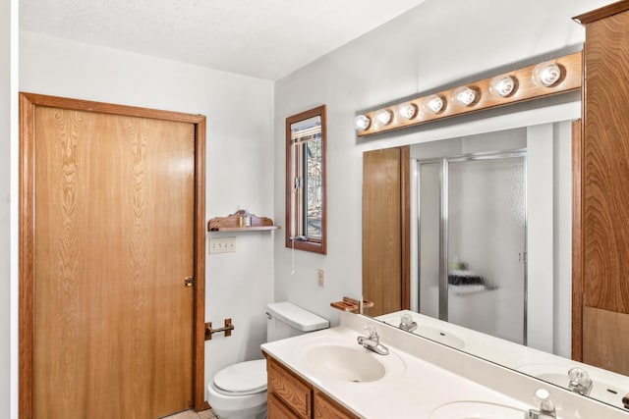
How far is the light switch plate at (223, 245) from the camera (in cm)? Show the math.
Opposite edges: (208, 246), (235, 244)
True size ≈ 18.7 cm
Size in the image = √((235 − 208)² + (246 − 244)²) = 27 px
Focal length ≈ 370 px
Depth = focal length × true size / size in the image = 370 × 18.7 / 27 = 256.3 cm
